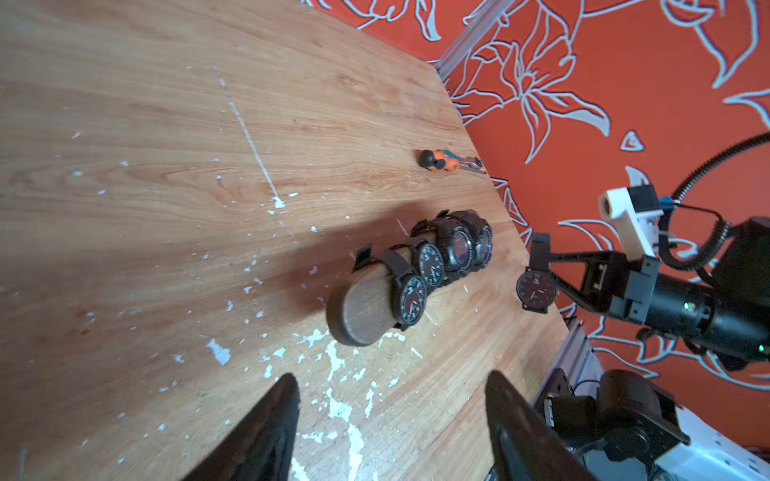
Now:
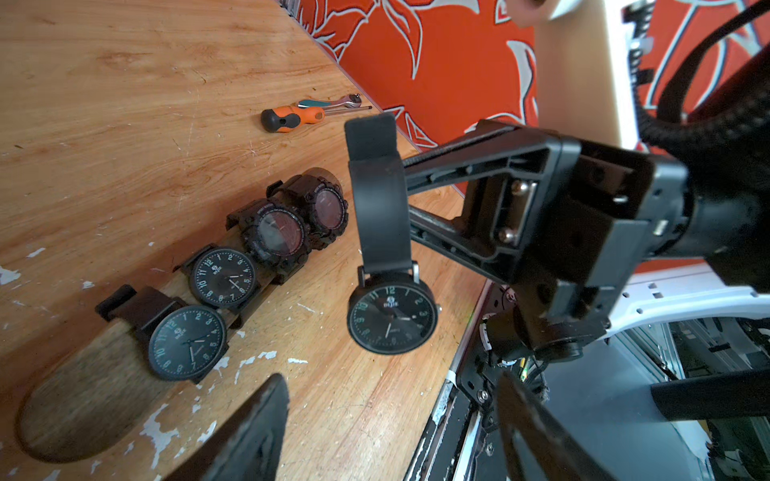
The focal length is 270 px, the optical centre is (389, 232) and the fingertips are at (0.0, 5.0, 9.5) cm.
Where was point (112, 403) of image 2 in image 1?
[374, 317]
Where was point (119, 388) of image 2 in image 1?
[377, 310]
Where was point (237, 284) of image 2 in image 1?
[433, 274]
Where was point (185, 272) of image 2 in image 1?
[411, 251]
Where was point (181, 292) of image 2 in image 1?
[410, 263]
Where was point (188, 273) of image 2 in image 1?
[414, 252]
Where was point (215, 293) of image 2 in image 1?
[424, 274]
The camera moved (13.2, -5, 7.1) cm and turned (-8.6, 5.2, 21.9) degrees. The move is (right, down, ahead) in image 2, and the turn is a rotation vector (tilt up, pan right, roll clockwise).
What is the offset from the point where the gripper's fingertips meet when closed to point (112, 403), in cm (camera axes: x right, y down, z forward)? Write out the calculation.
Same point in image 1: (374, 317)
Lens distortion: small
With the camera's turn undone = (374, 317) rotated by (8.6, -5.2, -21.9) degrees = (375, 279)
Shift in x = 375 − 112 = 263 px
Pixels from centre = 375 − 389 = -14 px
Depth = (focal length × move right − pixels from centre × move ahead) ÷ shift = (270 × 13.2 − (-14) × 7.1) ÷ 263 = (3564 − (-99.4)) ÷ 263 = 3663.4 ÷ 263 = 13.9 cm
Right of the camera ≈ -14.3 cm
Down from the camera ≈ 8.3 cm
Offset = (right, down, depth) − fingertips = (-14.3, 8.3, 13.9) − (0.0, 5.0, 9.5) = (-14.3, 3.3, 4.4) cm
Is that point where the fingertips would close? no
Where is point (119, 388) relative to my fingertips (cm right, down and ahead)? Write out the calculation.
Same point in image 1: (377, 310)
Lens distortion: small
With the camera's turn undone = (377, 310) rotated by (8.6, -5.2, -21.9) degrees = (375, 272)
Shift in x = 375 − 119 = 256 px
Pixels from centre = 375 − 389 = -14 px
Depth = (focal length × move right − pixels from centre × move ahead) ÷ shift = (270 × 13.2 − (-14) × 7.1) ÷ 256 = (3564 − (-99.4)) ÷ 256 = 3663.4 ÷ 256 = 14.3 cm
Right of the camera ≈ -14.3 cm
Down from the camera ≈ 7.8 cm
Offset = (right, down, depth) − fingertips = (-14.3, 7.8, 14.3) − (0.0, 5.0, 9.5) = (-14.3, 2.8, 4.8) cm
Is that point where the fingertips would close? no
